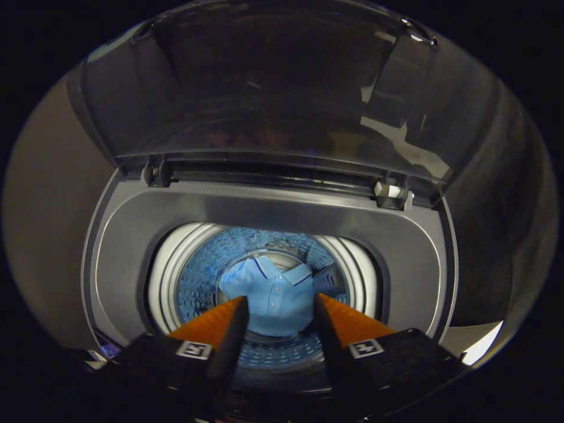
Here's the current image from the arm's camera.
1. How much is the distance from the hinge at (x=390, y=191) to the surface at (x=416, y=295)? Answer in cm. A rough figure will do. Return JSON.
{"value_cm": 12}
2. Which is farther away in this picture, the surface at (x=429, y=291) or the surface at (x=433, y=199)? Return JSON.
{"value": "surface at (x=433, y=199)"}
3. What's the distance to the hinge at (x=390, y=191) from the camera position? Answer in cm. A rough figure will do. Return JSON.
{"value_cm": 15}
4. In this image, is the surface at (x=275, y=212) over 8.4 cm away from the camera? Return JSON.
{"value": true}
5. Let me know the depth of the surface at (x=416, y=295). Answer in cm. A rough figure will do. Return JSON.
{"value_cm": 13}
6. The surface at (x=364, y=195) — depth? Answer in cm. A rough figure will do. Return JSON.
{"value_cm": 16}
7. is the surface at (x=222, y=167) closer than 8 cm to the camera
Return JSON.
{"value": false}
